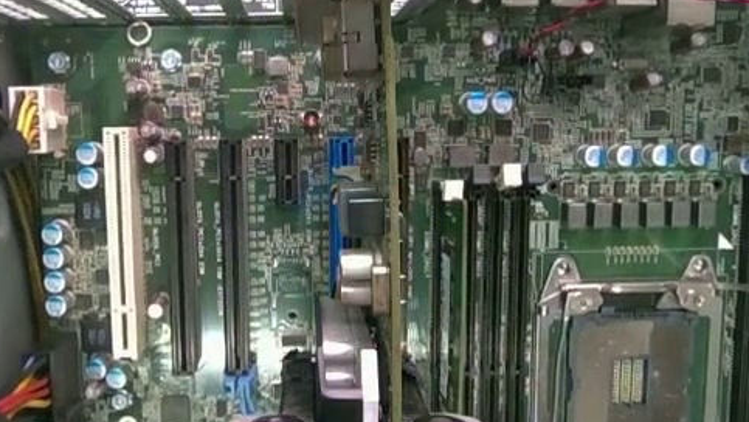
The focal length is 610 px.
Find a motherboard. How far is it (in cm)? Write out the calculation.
Pixel: (576, 160)
Edges: (40, 185), (740, 241)
Apparent span = sqrt((740 - 40)**2 + (241 - 185)**2) = 702 px
Actual span ~ 27.6 cm
Distance from the camera = focal length * actual span / apparent span = 610 * 27.6 / 702 = 24.0 cm
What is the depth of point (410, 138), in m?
0.23
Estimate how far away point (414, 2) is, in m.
0.19
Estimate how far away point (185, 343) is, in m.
0.24
